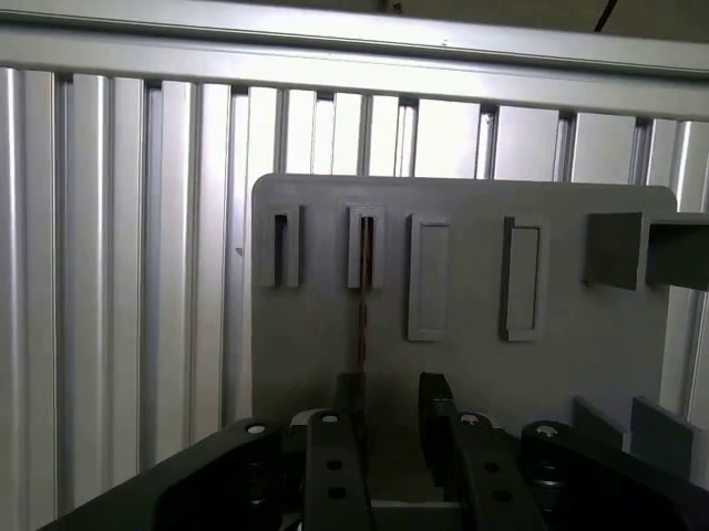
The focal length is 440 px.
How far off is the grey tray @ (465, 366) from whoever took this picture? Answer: 21.3 cm
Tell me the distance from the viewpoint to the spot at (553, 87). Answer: 21.0 cm
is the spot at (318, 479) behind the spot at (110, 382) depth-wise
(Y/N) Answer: N
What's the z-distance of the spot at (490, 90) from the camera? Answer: 20.9 cm
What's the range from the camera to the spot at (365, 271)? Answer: 19.9 cm
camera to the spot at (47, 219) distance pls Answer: 20.3 cm
